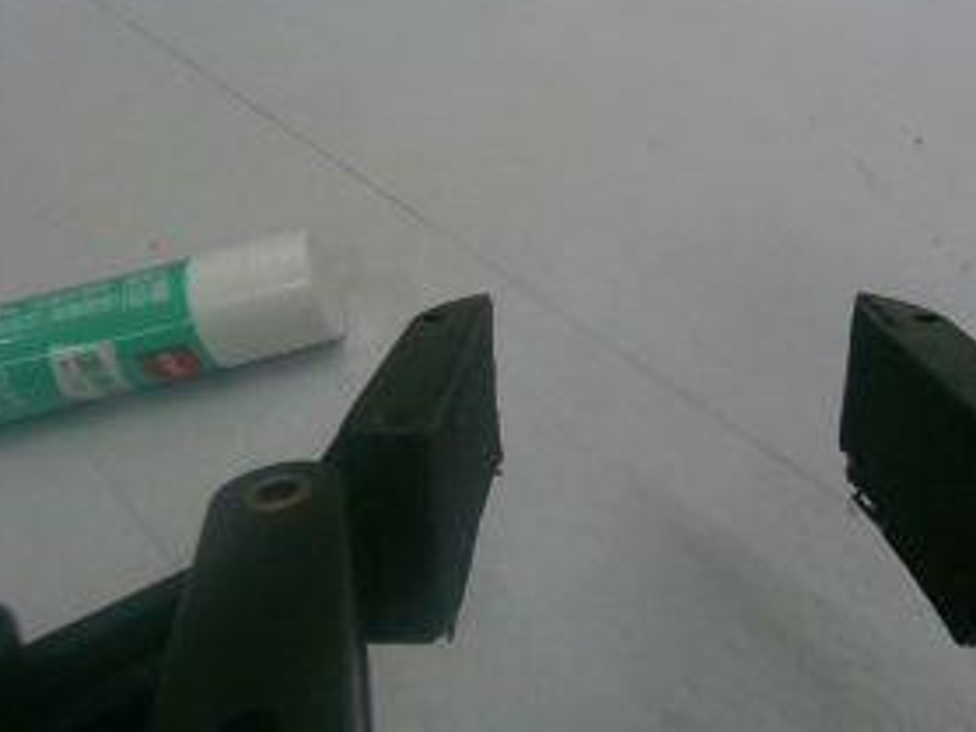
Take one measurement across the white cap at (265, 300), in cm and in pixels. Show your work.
Physical size ≈ 2.4 cm
Edge pixels: (251, 244), (278, 353)
Apparent size = √((278 - 251)² + (353 - 244)²) = 112 px
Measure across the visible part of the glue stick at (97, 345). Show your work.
Physical size ≈ 2.4 cm
Edge pixels: (83, 285), (109, 394)
Apparent size = √((109 - 83)² + (394 - 285)²) = 112 px
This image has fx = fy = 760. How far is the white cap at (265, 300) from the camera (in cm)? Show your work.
Depth = focal length × physical size / apparent size = 760 × 2.4 / 112 = 16.3 cm
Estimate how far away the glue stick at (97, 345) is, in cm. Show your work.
Depth = focal length × physical size / apparent size = 760 × 2.4 / 112 = 16.3 cm
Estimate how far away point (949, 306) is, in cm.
17.6
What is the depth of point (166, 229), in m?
0.208
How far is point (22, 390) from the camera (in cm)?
15.6
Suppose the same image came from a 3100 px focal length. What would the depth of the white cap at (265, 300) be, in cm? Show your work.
Depth = focal length × physical size / apparent size = 3100 × 2.4 / 112 = 66.4 cm
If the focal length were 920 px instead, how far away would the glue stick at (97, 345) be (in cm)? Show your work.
Depth = focal length × physical size / apparent size = 920 × 2.4 / 112 = 19.7 cm
